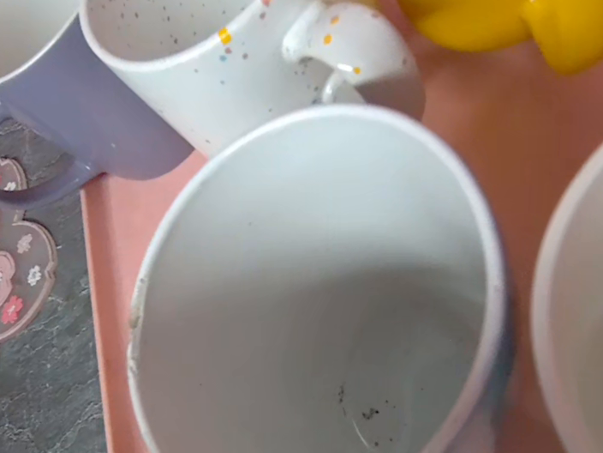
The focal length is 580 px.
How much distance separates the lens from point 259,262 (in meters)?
0.15

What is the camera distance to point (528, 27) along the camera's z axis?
0.710 ft

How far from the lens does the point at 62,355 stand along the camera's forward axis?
28.3cm

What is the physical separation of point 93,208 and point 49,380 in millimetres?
84

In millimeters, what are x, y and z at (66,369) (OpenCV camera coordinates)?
(-117, 67, 278)

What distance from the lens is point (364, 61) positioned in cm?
15.5

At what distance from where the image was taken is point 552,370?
0.288 feet

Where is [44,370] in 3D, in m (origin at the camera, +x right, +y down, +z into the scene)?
(-0.131, 0.069, 0.285)

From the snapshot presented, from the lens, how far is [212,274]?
0.460ft

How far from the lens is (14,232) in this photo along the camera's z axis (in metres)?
0.33

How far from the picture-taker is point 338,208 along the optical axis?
147mm

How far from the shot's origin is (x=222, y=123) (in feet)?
0.64

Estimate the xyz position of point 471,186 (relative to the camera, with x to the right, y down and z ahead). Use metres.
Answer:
(0.030, -0.006, 0.105)

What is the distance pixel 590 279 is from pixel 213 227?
8.1 centimetres
